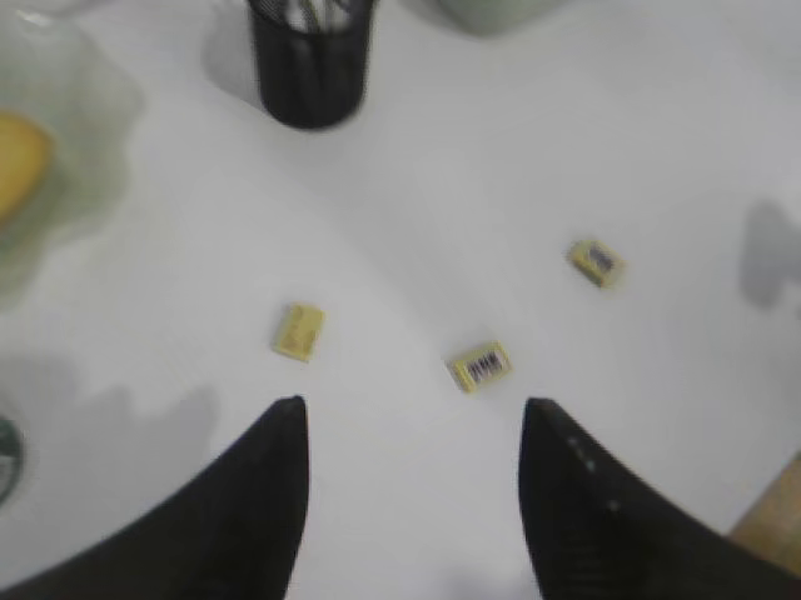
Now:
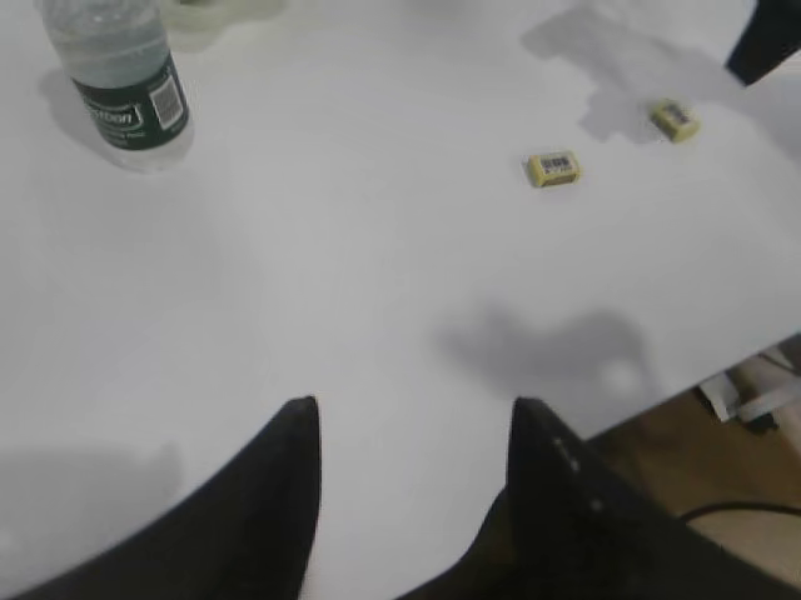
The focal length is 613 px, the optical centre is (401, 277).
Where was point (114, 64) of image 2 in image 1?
out of view
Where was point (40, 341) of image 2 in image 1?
out of view
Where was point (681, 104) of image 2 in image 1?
[600, 230]
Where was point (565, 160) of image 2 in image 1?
[492, 356]
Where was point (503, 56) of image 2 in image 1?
[396, 210]
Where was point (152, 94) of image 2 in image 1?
out of view
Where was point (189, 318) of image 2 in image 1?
out of view
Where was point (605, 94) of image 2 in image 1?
[517, 237]
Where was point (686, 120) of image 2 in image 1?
[610, 263]
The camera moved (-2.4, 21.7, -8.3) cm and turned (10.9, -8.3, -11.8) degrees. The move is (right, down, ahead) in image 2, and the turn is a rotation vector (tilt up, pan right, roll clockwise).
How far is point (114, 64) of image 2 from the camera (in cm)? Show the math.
Match in image 1: out of view, so can't triangulate
Estimated depth ≈ 34.1 cm
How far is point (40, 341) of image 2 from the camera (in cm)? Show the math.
Match in image 1: out of view, so can't triangulate
Estimated depth ≈ 34.9 cm
